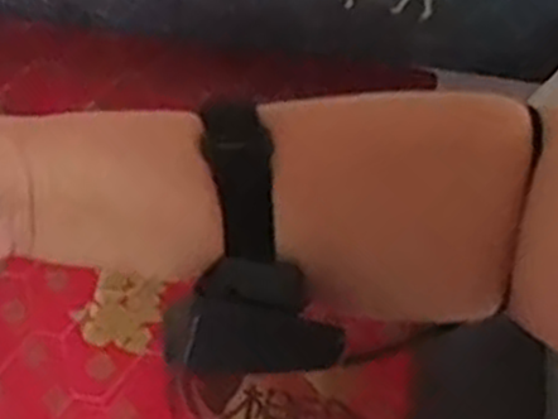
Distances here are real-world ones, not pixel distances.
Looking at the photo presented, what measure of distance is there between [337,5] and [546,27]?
0.29 meters

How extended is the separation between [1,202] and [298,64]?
3.815ft

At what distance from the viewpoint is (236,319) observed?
39.8cm

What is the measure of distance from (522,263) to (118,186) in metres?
0.17

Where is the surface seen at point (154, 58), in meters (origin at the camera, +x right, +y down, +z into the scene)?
(-0.195, -0.237, 1.542)

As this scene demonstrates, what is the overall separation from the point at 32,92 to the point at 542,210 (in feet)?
3.91

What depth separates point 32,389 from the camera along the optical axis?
1.28 meters

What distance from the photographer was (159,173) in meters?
0.40

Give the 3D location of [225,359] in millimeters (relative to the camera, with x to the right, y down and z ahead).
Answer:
(-22, 59, 400)

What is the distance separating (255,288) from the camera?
399mm

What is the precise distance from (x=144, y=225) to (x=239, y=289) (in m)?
0.05

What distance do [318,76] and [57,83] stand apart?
40.2 centimetres

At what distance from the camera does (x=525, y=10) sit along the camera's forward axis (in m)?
1.39

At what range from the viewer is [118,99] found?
1.48m

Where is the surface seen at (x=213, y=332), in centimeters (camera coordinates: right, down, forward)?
(-2.6, 4.9, 39.7)

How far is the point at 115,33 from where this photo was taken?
5.084ft

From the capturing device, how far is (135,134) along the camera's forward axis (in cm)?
40.3

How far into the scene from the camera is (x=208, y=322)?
0.40 m
